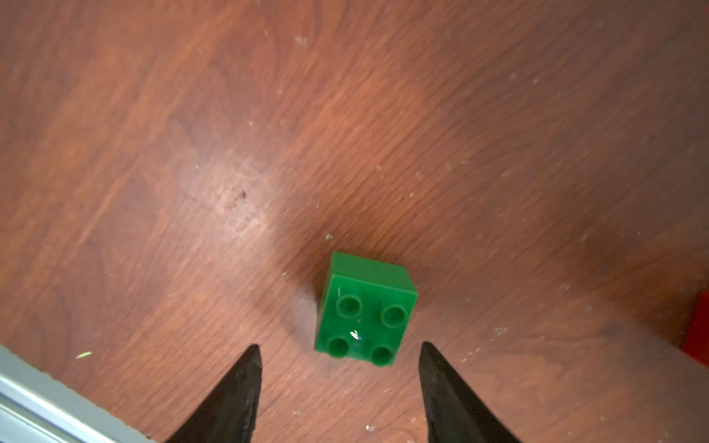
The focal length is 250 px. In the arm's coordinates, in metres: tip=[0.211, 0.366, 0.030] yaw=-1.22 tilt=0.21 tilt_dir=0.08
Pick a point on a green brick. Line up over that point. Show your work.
Green brick: pixel (365, 310)
Spot straight below the gripper: (344, 358)
Error right in the picture ≈ 0.007 m
Error up in the picture ≈ 0.020 m
Picture right, in the arm's axes = (cos(yaw), sin(yaw)) = (cos(-1.22), sin(-1.22)) = (0.344, -0.939)
Picture up, in the arm's axes = (-sin(yaw), cos(yaw)) = (0.939, 0.344)
Move = error right × picture right + error up × picture up = 0.007 × (0.344, -0.939) + 0.020 × (0.939, 0.344) = (0.021, 0.000) m
New position = tip + move = (0.211, 0.366) + (0.021, 0.000) = (0.232, 0.366) m
Length of the move = √(0.021² + 0.000²) = 0.021 m
Lined up before moving (within 0.02 m)? 0.021 ≥ 0.02, so no
